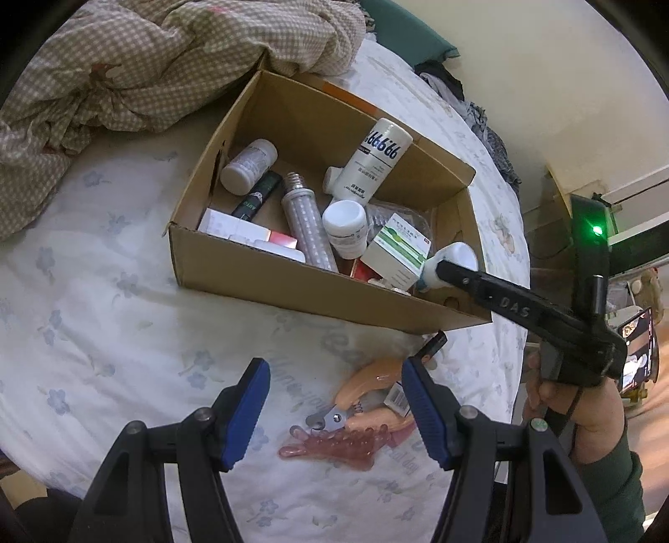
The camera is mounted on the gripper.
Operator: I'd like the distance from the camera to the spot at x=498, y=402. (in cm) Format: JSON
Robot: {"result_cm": 37.4}
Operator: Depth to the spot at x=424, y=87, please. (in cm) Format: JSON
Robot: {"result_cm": 64.8}
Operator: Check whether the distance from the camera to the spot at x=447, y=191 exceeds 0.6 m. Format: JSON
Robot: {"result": false}
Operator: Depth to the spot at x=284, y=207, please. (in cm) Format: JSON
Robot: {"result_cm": 23.9}
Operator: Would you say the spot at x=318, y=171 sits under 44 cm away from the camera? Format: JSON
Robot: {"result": true}
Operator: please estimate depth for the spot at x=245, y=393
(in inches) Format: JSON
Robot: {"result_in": 3.4}
